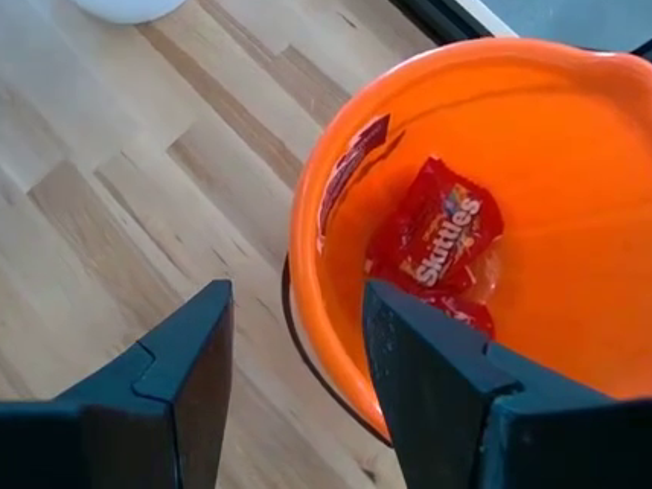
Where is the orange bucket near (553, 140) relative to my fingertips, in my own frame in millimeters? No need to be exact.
127 mm right; 8 mm up; 130 mm forward
